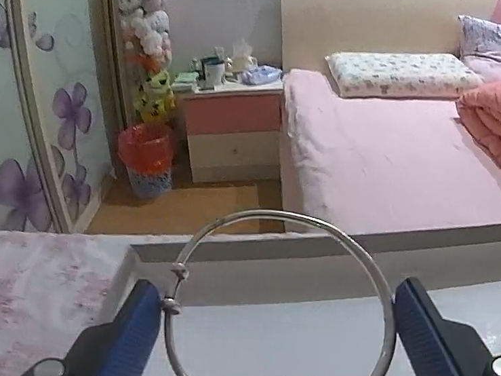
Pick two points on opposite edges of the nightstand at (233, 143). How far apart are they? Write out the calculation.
Physical span ≈ 46.1 cm
Opposite edges: (230, 82), (235, 180)
Span in the image = sqrt((235 - 230)^2 + (180 - 82)^2) = 98 px
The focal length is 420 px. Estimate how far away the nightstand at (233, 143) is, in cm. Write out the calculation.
Depth = focal length * physical span / span in the image = 420 * 46.1 / 98 = 197.6 cm
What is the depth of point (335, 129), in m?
1.372
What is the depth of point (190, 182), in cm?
201.1
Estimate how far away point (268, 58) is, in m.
2.070
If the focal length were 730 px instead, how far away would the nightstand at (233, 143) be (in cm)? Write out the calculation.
Depth = focal length * physical span / span in the image = 730 * 46.1 / 98 = 343.4 cm
